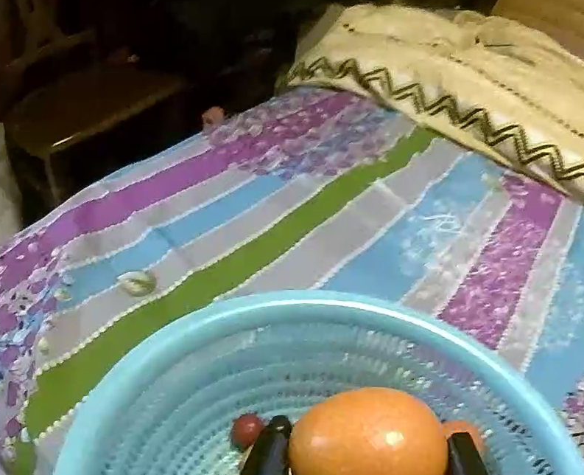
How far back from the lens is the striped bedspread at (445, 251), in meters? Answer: 0.558 m or so.
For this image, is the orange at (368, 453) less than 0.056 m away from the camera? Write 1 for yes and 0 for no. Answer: 0
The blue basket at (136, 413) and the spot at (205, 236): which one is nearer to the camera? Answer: Closer: the blue basket at (136, 413)
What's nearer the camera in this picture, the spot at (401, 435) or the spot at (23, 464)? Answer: The spot at (401, 435).
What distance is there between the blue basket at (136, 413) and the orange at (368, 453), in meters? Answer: 0.220 m
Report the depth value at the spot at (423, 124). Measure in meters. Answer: The depth is 0.831 m.
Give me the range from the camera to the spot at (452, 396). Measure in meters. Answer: About 0.329 m from the camera.
